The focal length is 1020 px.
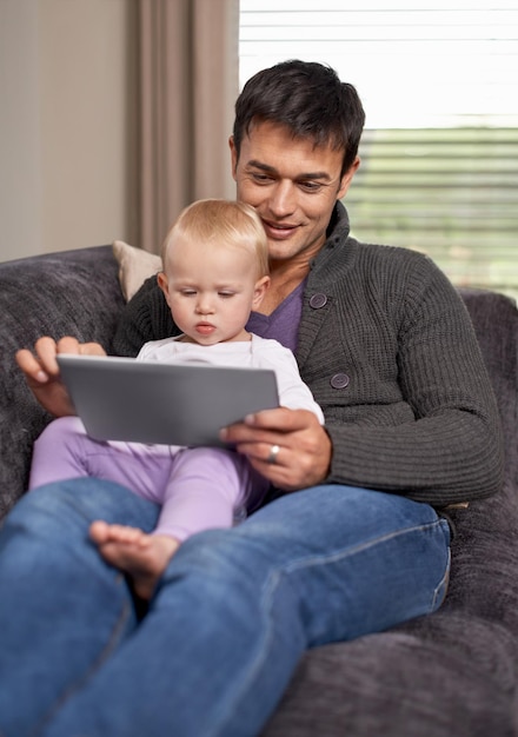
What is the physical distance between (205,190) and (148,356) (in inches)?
83.4

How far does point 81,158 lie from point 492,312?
208cm

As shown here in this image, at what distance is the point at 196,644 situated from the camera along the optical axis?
3.45ft

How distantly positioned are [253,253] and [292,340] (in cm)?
27

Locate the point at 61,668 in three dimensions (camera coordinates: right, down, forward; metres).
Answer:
(-0.21, 0.32, 1.08)

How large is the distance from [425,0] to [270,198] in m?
2.26

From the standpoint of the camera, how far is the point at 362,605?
1.37 metres

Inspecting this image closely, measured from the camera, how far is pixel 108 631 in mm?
1162

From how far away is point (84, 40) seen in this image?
3.74 m

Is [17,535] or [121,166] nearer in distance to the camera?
[17,535]

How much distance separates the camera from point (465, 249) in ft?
13.0

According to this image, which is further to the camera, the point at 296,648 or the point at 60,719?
the point at 296,648

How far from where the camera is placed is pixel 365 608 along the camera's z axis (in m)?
1.38

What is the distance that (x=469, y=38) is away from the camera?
12.5 ft

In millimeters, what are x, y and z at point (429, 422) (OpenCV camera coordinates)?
(275, 87, 1644)

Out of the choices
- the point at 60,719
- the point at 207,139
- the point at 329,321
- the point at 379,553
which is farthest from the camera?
the point at 207,139

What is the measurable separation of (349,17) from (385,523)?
2.80 meters

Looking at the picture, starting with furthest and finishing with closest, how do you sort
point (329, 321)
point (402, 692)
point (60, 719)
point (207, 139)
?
point (207, 139), point (329, 321), point (402, 692), point (60, 719)

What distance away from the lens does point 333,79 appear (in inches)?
74.9

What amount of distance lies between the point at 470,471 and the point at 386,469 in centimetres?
17

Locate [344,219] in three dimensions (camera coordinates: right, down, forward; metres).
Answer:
(0.16, -0.28, 1.94)

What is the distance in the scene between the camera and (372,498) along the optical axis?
58.7 inches

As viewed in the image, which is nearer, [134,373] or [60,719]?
[60,719]
